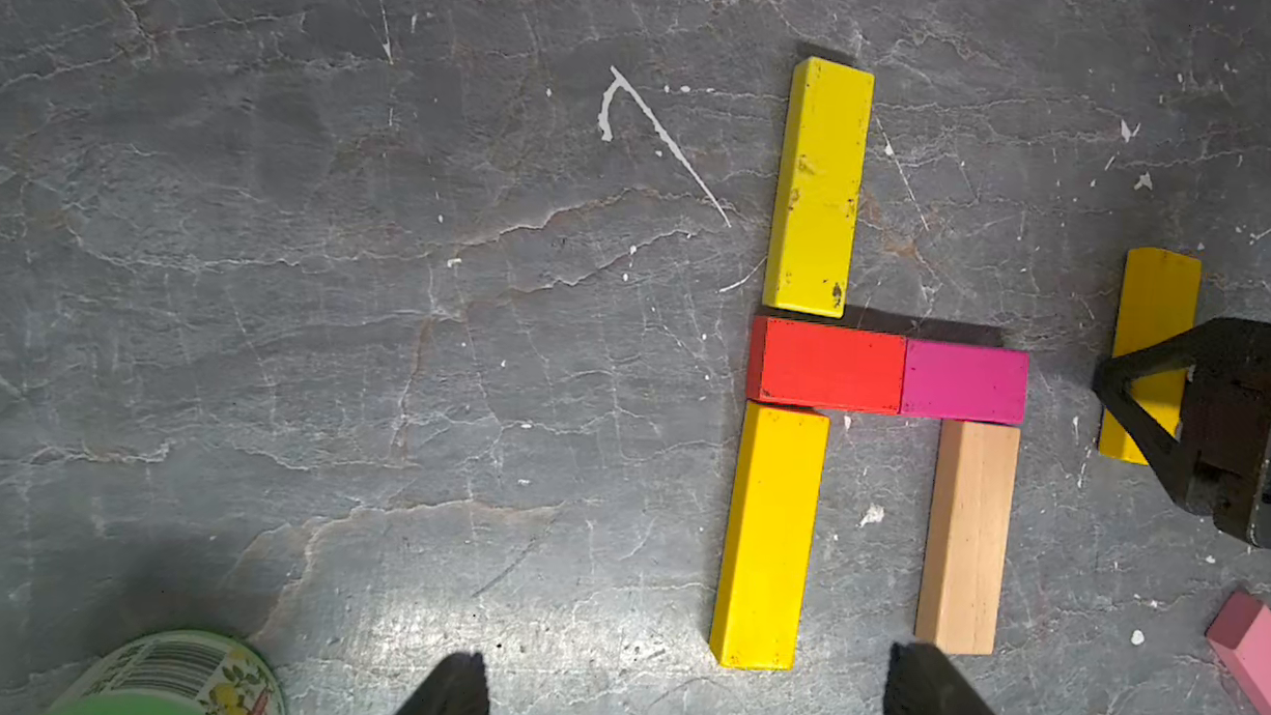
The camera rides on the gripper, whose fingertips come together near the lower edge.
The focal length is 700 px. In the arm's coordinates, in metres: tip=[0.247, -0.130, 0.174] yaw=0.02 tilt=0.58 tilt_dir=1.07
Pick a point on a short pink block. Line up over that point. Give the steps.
Short pink block: at (1254, 648)
Going straight down, the gripper lands at: (549, 469)
Error right in the image ≈ 0.327 m
Error up in the image ≈ -0.096 m
Image right, in the arm's axes = (cos(yaw), sin(yaw)) = (cos(0.02), sin(0.02)) = (1.000, 0.020)
Image up, in the arm's axes = (-sin(yaw), cos(yaw)) = (-0.020, 1.000)
Move = error right × image right + error up × image up = 0.327 × (1.000, 0.020) + (-0.096) × (-0.020, 1.000) = (0.329, -0.089) m
Target = tip + move = (0.247, -0.130) + (0.329, -0.089) = (0.576, -0.219) m
Distance to move = √(0.329² + (-0.089)²) = 0.341 m
Already lined up (within 0.02 m)? 0.341 ≥ 0.02, so no
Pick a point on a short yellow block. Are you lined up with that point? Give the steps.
Short yellow block: at (1164, 276)
Going straight down, the gripper lands at: (549, 469)
Error right in the image ≈ 0.269 m
Error up in the image ≈ 0.068 m
Image right, in the arm's axes = (cos(yaw), sin(yaw)) = (cos(0.02), sin(0.02)) = (1.000, 0.020)
Image up, in the arm's axes = (-sin(yaw), cos(yaw)) = (-0.020, 1.000)
Move = error right × image right + error up × image up = 0.269 × (1.000, 0.020) + 0.068 × (-0.020, 1.000) = (0.268, 0.073) m
Target = tip + move = (0.247, -0.130) + (0.268, 0.073) = (0.515, -0.057) m
Distance to move = √(0.268² + 0.073²) = 0.278 m
Lined up (within 0.02 m)? 0.278 ≥ 0.02, so no
